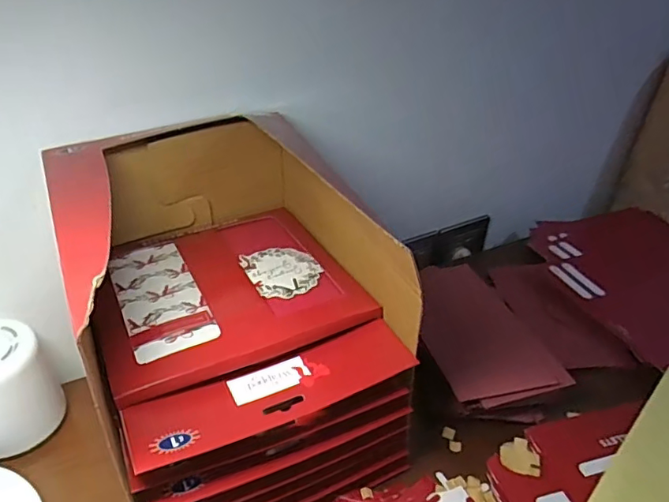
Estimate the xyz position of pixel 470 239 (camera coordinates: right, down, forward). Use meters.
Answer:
(0.187, -0.014, 0.736)

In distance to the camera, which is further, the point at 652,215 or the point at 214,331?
the point at 652,215

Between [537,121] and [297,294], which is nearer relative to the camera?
[297,294]

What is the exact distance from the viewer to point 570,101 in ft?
2.27

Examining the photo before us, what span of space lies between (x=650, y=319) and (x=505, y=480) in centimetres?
51.6

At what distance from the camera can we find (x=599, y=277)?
86.3cm

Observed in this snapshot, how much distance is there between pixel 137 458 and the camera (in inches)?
11.46

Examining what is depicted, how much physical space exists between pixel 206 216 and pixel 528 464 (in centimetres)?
35.2

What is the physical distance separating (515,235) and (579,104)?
0.19 metres

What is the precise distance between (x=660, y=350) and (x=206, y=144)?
0.72 m

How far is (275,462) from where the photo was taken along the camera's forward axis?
0.36m

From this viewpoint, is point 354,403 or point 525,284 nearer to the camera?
point 354,403

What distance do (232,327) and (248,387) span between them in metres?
0.04

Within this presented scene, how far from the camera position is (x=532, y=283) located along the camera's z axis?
0.65 metres

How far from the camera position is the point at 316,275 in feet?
1.36

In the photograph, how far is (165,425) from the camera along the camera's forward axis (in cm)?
31.3

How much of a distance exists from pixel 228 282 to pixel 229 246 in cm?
5.8

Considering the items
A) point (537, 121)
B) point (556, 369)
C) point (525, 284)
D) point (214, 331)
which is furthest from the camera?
point (537, 121)

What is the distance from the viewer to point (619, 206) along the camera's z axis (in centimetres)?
85.4

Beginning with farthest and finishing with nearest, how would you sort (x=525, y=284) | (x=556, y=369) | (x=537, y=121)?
(x=537, y=121)
(x=525, y=284)
(x=556, y=369)

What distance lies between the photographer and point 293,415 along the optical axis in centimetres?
33.3

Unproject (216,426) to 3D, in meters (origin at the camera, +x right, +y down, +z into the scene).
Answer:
(-0.074, 0.109, 0.317)

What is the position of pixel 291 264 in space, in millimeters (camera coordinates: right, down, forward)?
(-36, 12, 427)
